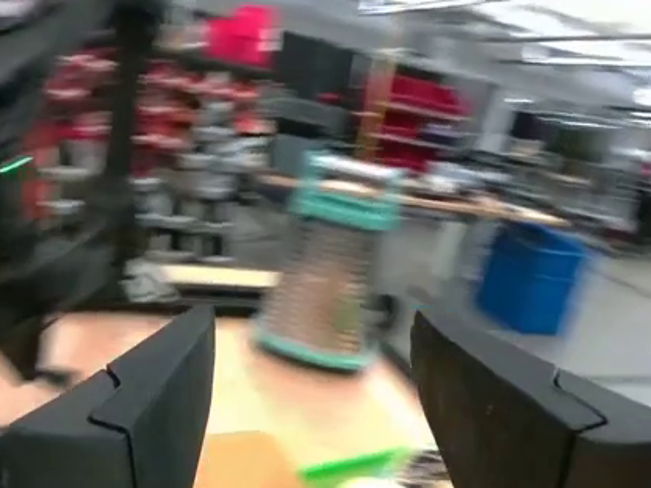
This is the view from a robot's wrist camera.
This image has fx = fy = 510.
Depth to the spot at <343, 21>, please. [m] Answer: It's about 5.055 m away.
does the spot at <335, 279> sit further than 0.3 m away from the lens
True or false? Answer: True.
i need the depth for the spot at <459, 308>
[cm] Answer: The spot at <459, 308> sits about 340.7 cm away.
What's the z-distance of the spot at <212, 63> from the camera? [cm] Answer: Its depth is about 205.0 cm.
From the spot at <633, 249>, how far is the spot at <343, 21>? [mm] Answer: I get 3730 mm.
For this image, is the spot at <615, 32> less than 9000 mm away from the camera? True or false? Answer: True.
